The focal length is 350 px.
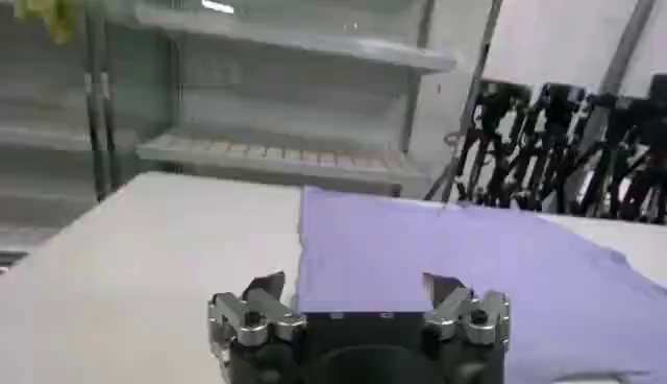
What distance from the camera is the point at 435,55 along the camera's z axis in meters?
0.990

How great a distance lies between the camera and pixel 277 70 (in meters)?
1.302

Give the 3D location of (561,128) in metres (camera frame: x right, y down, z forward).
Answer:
(0.849, -0.253, 1.278)

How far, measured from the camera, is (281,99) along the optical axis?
4.407ft

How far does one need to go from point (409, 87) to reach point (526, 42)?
694mm

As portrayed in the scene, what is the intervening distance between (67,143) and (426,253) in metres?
1.007

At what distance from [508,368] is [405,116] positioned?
119.4 centimetres

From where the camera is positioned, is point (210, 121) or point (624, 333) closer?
point (624, 333)

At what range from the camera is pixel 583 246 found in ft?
2.044

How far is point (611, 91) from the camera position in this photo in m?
1.730

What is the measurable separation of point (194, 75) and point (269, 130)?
0.338 m

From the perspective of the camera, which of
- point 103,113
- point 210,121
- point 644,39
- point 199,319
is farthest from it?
point 644,39

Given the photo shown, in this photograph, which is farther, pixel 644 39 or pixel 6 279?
pixel 644 39

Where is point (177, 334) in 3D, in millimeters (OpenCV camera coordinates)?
(-143, 126, 312)

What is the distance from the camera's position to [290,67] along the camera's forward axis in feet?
4.276

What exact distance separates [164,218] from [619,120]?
1597mm

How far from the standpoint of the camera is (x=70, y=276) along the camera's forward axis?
14.18 inches

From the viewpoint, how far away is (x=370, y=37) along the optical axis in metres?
1.314

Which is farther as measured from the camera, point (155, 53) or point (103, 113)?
point (155, 53)

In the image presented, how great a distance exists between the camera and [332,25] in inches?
50.64

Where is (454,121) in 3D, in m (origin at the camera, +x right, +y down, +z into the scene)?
(0.507, -0.315, 1.445)

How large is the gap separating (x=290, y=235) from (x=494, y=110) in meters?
1.013

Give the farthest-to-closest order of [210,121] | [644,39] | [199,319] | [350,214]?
[644,39] > [210,121] > [350,214] > [199,319]
